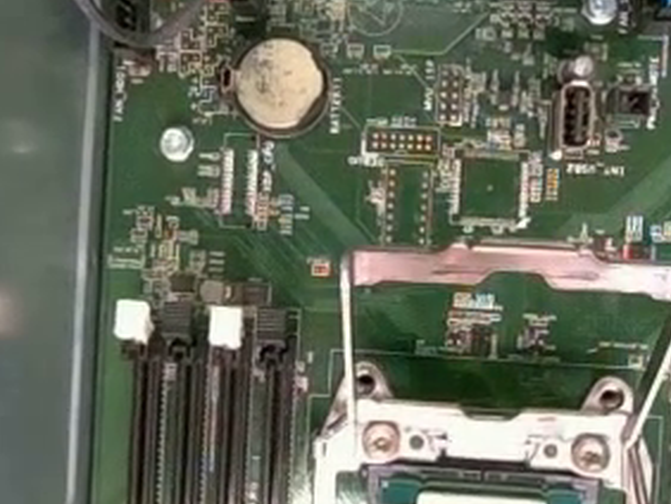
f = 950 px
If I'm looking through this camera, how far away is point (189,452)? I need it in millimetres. 216 mm
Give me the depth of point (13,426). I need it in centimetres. 19 cm
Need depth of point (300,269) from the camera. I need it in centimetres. 22 cm
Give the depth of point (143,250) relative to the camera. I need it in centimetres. 22 cm
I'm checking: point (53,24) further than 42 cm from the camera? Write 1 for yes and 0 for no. 0
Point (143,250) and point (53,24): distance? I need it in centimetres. 5 cm
